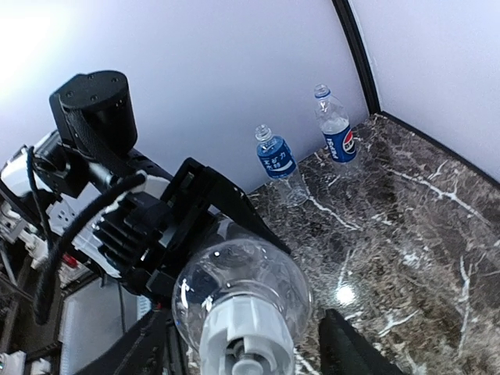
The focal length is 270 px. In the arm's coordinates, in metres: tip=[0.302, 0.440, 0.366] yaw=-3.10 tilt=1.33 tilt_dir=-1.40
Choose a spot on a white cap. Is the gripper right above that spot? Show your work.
White cap: pixel (244, 344)
Spot straight below the gripper: below the picture
Gap right in the picture: about 0.009 m
Gap up in the picture: about -0.013 m (measured parallel to the ground, though from here the point appears above the landing spot)
Picture right, in the arm's axes = (cos(yaw), sin(yaw)) = (cos(-3.10), sin(-3.10)) = (-0.999, -0.042)
Picture up, in the arm's axes = (-sin(yaw), cos(yaw)) = (0.042, -0.999)
Move = gap right * picture right + gap up * picture up = 0.009 * (-0.999, -0.042) + (-0.013) * (0.042, -0.999) = (-0.010, 0.013) m
Target = tip + move = (0.302, 0.440) + (-0.010, 0.013) = (0.292, 0.453) m
Length of the move = sqrt((-0.010)^2 + 0.013^2) = 0.016 m
Lined up (within 0.02 m)? 0.016 < 0.02, so yes
